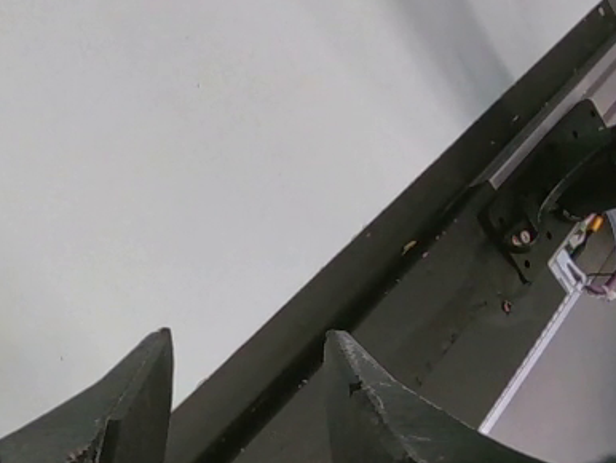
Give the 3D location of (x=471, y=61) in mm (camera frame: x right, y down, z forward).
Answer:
(131, -137, 525)

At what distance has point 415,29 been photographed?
494 mm

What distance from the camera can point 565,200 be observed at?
0.518m

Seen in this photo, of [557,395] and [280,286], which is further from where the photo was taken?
[557,395]

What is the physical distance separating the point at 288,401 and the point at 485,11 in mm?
377

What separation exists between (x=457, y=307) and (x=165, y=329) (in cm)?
33.7

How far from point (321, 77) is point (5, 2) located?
0.658 ft

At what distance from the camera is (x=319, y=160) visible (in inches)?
16.29

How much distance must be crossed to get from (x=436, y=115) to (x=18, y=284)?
12.92 inches

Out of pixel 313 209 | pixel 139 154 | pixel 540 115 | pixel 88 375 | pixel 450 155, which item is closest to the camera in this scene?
pixel 88 375

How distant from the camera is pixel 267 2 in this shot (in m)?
0.414

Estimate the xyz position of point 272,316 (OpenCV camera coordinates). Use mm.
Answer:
(-22, 51, 370)

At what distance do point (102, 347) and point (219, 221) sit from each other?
0.100m

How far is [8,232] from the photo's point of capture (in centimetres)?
29.2

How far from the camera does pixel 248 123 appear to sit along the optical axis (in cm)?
38.7

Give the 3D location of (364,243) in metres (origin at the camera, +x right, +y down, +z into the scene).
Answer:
(0.037, 0.009, 0.426)

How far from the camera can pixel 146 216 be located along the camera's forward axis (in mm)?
335

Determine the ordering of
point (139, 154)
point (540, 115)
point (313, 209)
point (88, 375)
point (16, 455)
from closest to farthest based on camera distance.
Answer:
1. point (16, 455)
2. point (88, 375)
3. point (139, 154)
4. point (313, 209)
5. point (540, 115)

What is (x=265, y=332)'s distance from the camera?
1.199ft

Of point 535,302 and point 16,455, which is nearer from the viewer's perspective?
point 16,455

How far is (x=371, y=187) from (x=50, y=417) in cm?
35.8

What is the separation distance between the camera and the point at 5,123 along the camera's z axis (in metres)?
0.302

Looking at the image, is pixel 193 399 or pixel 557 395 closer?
pixel 193 399
